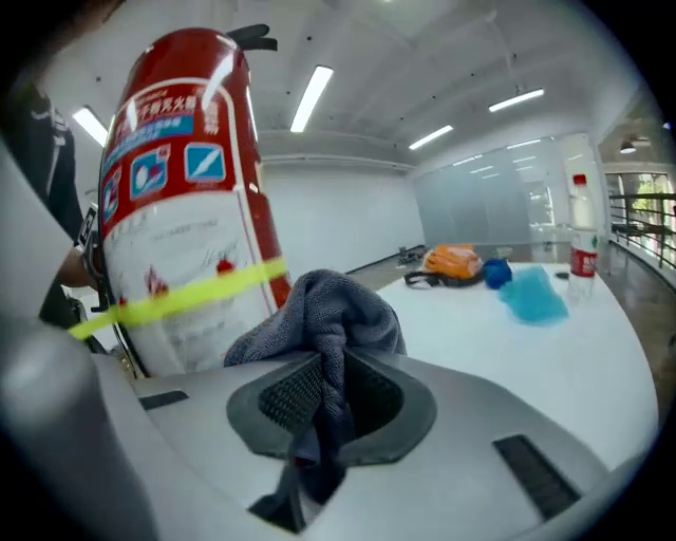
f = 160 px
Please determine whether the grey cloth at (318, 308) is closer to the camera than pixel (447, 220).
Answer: yes
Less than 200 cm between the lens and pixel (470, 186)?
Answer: no
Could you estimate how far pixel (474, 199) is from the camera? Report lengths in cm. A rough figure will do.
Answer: Roughly 325 cm from the viewpoint.
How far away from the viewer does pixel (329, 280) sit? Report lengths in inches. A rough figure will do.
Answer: 4 in or so.
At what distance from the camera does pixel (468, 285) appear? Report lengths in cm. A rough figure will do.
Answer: It's 35 cm away.
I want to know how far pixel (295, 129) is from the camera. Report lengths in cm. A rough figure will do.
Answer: The camera is 211 cm from pixel (295, 129).
